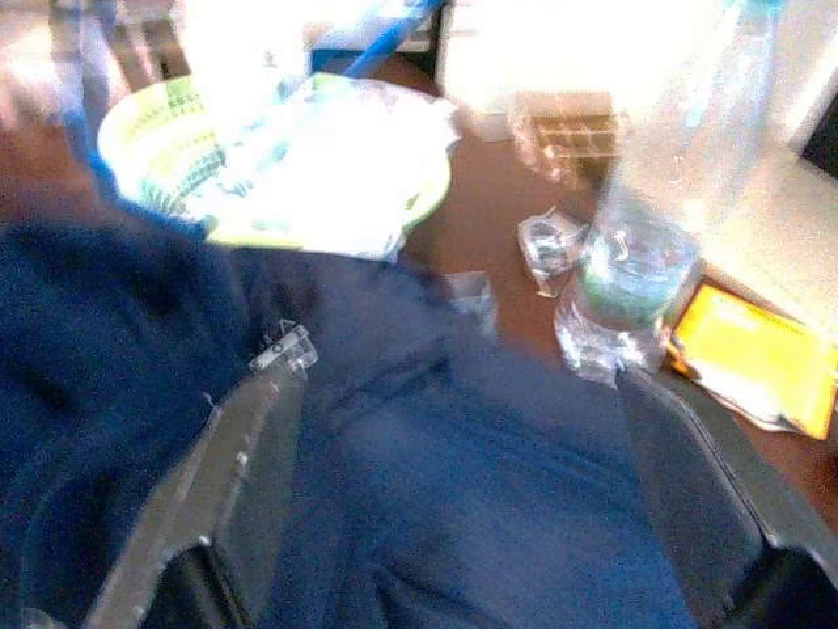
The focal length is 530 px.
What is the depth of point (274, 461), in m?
0.08
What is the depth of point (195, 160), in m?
0.44
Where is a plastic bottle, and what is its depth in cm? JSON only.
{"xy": [609, 288], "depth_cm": 33.1}
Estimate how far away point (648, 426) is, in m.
0.10
